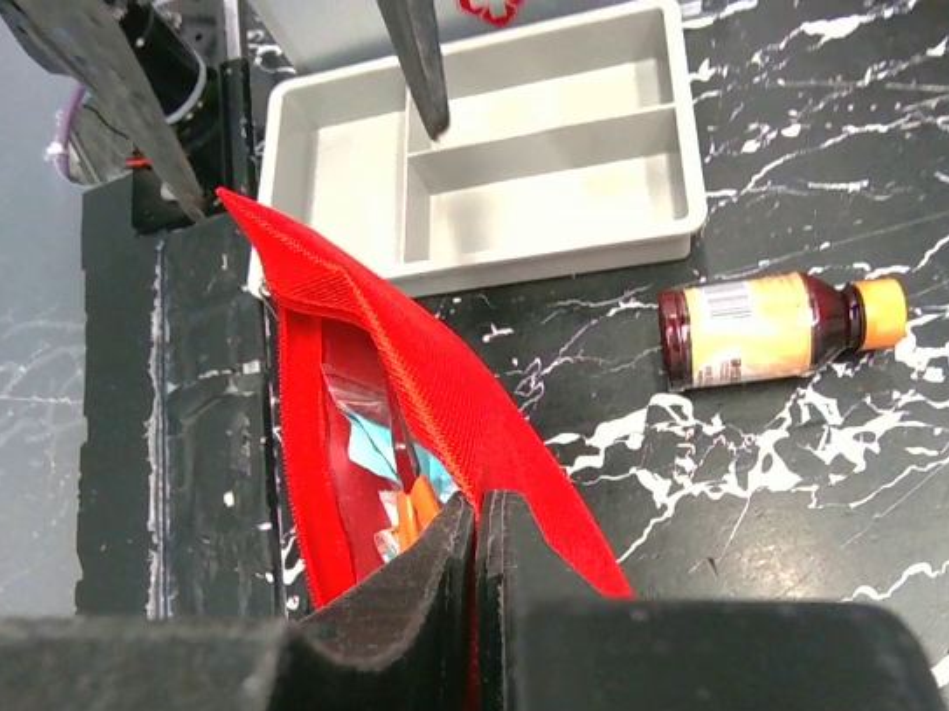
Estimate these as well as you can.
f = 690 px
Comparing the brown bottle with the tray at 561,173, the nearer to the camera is the brown bottle.
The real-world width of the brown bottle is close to 4.1 cm.
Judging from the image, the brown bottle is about 9.8 cm long.
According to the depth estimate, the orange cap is 27.8 cm from the camera.
